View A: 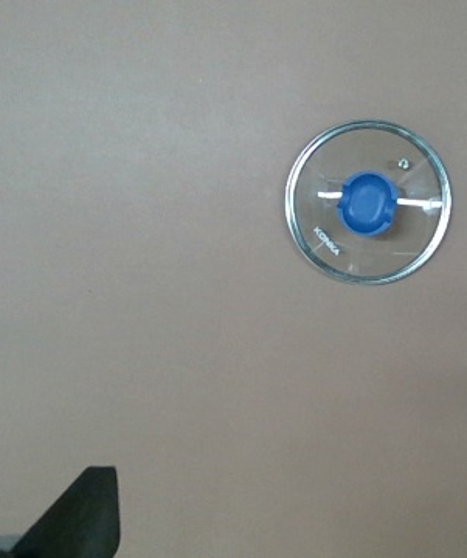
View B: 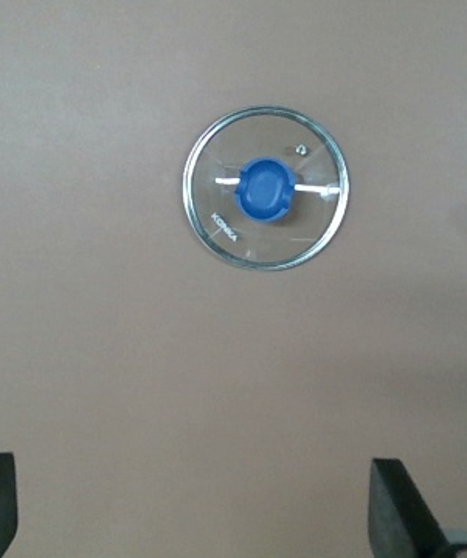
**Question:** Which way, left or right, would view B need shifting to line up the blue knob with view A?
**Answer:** right

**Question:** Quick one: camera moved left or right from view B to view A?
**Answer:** left

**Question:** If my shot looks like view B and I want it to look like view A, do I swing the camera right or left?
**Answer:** left

